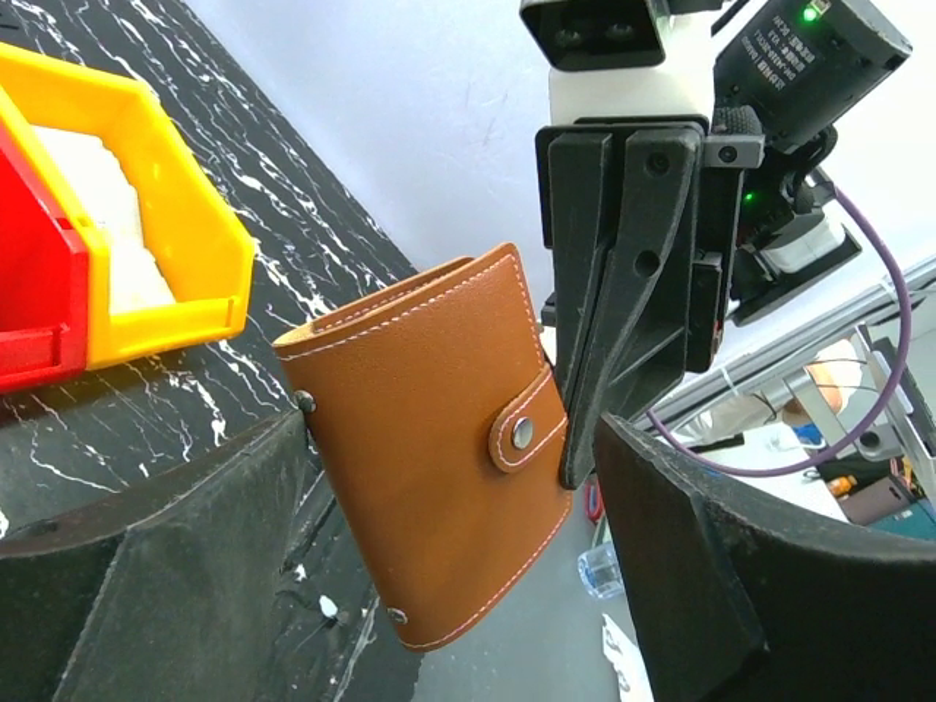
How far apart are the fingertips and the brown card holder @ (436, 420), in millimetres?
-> 5 millimetres
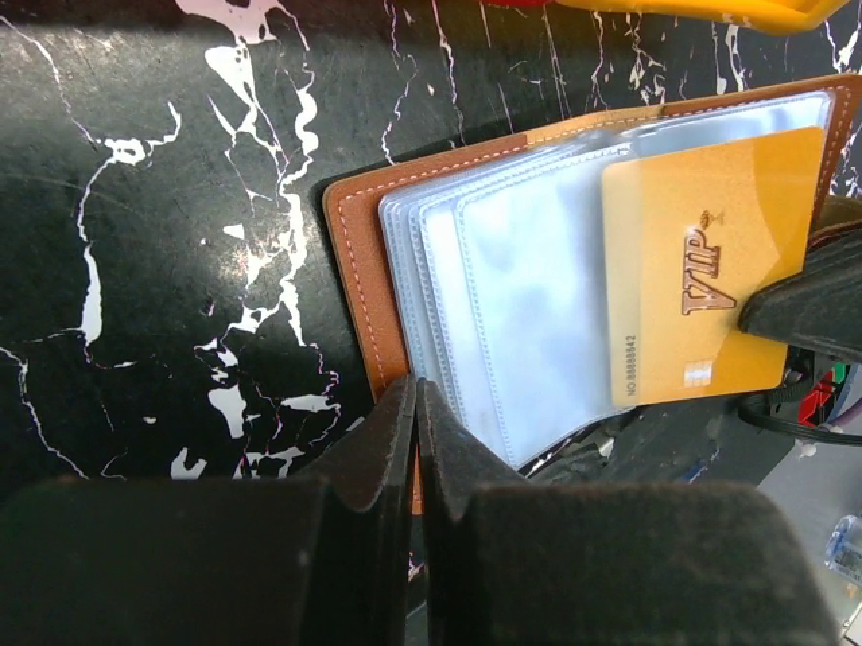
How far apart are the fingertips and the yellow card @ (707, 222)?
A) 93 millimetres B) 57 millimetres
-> A
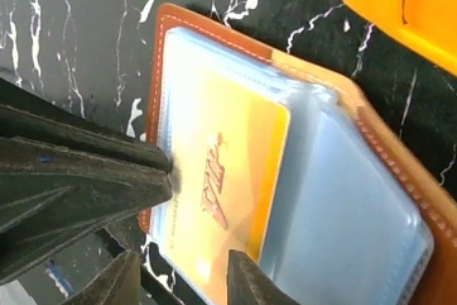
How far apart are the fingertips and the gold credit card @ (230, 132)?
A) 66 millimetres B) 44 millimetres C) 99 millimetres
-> B
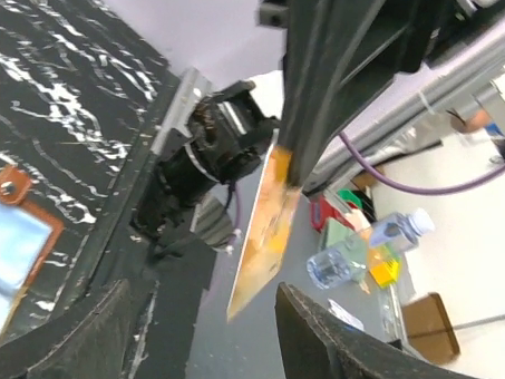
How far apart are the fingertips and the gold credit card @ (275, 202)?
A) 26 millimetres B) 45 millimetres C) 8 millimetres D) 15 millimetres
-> B
